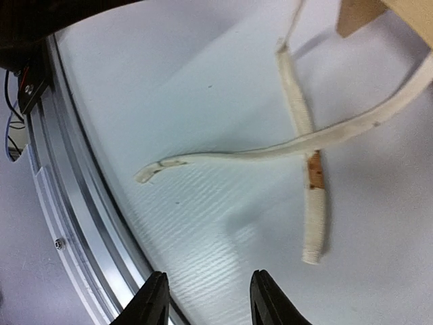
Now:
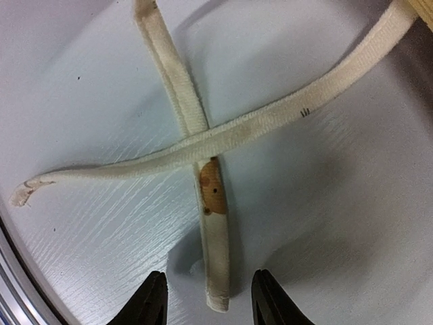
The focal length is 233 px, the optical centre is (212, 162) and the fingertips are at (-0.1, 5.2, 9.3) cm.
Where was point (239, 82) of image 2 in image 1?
[334, 102]
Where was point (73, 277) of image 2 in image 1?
[188, 243]
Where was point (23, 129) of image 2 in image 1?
[152, 121]
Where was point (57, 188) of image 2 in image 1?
[186, 169]
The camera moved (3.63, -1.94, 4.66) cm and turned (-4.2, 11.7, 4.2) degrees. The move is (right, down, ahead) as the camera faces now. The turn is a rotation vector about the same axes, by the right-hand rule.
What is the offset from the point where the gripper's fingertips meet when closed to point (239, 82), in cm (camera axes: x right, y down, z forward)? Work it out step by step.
Same point in image 1: (334, 102)
Lens distortion: too large to triangulate
Depth ≈ 9.9 cm
Right of the camera = (x - centre x) × depth / focal length = (239 - 212) × 9.9 / 233 = 1.1 cm
Down from the camera = (y - centre y) × depth / focal length = (82 - 162) × 9.9 / 233 = -3.4 cm
From the fingertips = (right, down, depth) - fingertips = (1.1, -3.4, 9.9) - (-0.1, 5.2, 9.3) = (1.2, -8.6, 0.6) cm
If I closed now, would that point be between the fingertips? no
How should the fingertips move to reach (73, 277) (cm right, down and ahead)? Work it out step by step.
Same point in image 1: (188, 243)
Lens distortion: too large to triangulate
Depth ≈ 11.0 cm
Right of the camera ≈ -8.3 cm
Down from the camera ≈ 6.9 cm
From the fingertips = (right, down, depth) - fingertips = (-8.3, 6.9, 11.0) - (-0.1, 5.2, 9.3) = (-8.2, 1.7, 1.7) cm
If I closed now, would that point be between the fingertips? no
